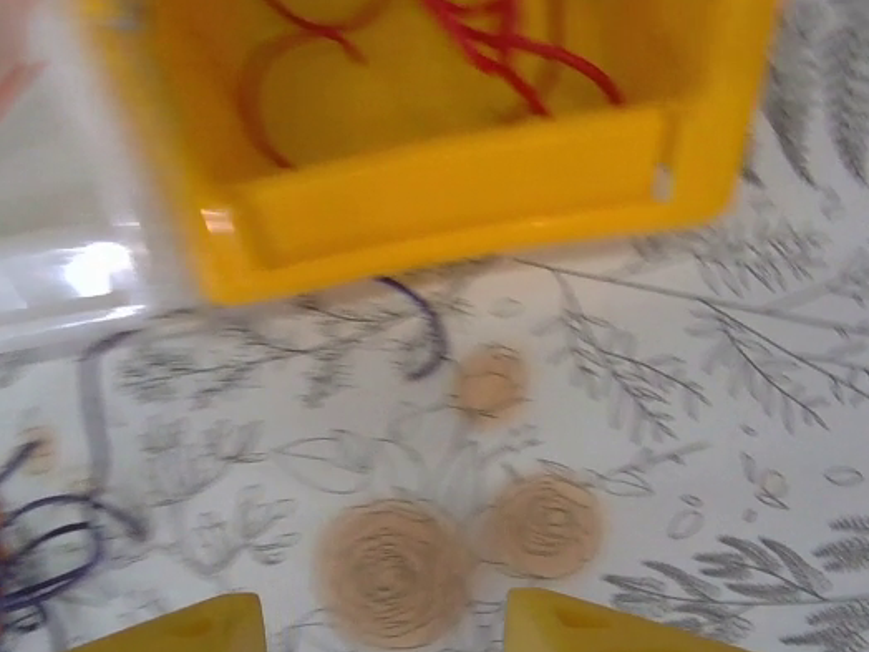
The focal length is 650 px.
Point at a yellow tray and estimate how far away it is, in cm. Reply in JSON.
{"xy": [417, 171], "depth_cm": 13.4}
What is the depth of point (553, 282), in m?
0.17
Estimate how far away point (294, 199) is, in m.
0.14
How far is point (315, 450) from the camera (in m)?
0.17
